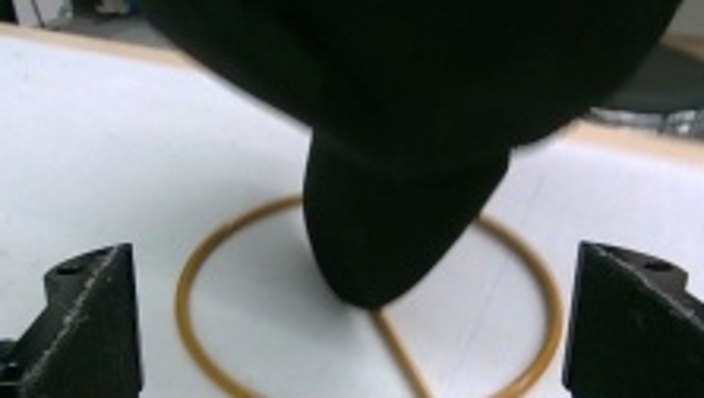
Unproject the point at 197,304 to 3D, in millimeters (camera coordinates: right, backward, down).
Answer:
(-63, -271, 43)

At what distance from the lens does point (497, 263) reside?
0.307 meters

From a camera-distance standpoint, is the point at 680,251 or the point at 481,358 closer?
the point at 481,358

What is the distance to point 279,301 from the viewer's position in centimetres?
27.4

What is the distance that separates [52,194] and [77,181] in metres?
0.016

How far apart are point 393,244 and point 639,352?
133 millimetres

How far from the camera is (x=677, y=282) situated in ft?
0.310

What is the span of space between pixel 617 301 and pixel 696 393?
0.062 ft

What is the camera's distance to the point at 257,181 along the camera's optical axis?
1.179 feet

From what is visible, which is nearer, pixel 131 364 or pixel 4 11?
pixel 131 364

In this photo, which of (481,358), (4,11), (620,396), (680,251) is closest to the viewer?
(620,396)

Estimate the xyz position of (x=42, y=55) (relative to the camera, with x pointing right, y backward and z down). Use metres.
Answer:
(-0.246, -0.533, -0.114)

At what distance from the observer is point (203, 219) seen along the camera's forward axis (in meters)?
0.327

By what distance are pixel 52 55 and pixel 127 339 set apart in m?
0.494

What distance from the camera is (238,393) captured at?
228 millimetres

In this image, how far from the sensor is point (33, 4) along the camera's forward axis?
2.405m

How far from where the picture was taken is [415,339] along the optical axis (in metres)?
0.259

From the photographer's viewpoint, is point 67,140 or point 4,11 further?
point 4,11

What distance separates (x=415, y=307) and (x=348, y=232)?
0.061m

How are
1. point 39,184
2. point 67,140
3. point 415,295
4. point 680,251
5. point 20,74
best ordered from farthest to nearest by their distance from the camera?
point 20,74 > point 67,140 > point 39,184 > point 680,251 > point 415,295

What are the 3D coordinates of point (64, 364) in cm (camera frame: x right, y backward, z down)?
(-3.3, -7.6, 1.9)

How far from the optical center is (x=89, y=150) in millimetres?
391

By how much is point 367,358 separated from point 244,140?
0.191 metres
